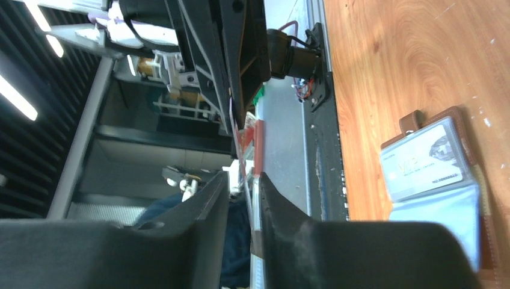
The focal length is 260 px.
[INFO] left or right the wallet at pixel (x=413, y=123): Right
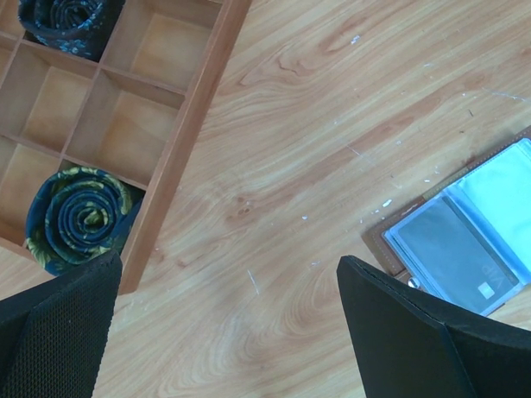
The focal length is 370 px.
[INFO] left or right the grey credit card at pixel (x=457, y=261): Right
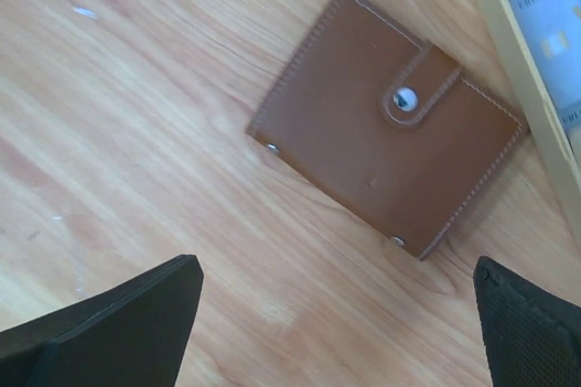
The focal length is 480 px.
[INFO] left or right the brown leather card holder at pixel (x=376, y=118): Right
